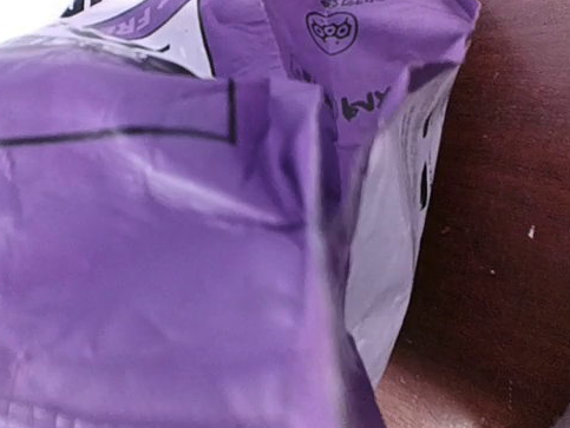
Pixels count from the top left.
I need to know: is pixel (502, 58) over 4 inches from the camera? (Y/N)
Y
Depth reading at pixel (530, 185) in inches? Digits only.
5.1
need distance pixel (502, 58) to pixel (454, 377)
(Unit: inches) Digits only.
5.3
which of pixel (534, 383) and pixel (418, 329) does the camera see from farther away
pixel (418, 329)
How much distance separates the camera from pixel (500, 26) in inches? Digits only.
5.8
